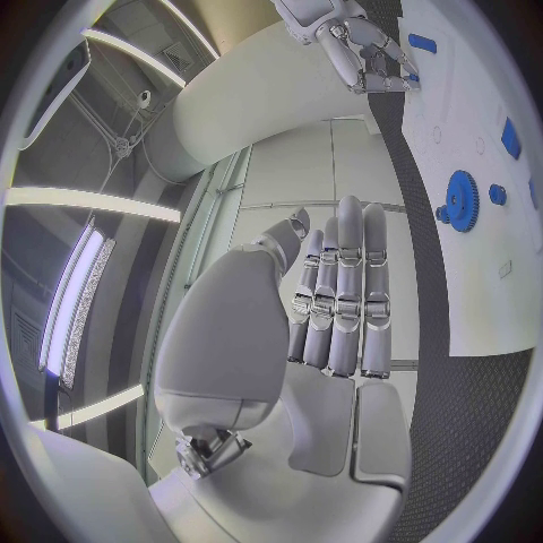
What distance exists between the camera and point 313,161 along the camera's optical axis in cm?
118.3

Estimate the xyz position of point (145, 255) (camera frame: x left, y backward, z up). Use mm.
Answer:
(1378, -1307, 149)

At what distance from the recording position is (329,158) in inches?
44.41

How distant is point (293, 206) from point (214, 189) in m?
1.591

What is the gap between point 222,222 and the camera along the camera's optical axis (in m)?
1.885

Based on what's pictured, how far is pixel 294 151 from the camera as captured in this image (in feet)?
4.252

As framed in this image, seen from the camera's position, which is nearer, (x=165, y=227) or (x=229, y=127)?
(x=229, y=127)

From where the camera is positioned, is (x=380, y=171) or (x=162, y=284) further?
(x=162, y=284)

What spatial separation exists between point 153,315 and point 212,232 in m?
1.088

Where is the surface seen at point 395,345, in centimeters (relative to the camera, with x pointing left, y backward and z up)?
(-70.9, -69.6, -34.3)

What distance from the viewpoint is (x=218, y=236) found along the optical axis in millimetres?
1813

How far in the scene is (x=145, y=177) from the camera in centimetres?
127.8

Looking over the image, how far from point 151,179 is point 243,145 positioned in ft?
3.812

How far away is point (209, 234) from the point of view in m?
1.894

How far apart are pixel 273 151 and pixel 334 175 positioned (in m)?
0.709

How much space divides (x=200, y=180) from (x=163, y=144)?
2.389 ft

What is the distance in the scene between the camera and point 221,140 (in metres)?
1.255

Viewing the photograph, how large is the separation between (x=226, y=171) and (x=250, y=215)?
1.521 meters

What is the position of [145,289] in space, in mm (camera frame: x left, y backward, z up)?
(1338, -1270, -138)

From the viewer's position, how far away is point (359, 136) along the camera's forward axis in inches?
41.97
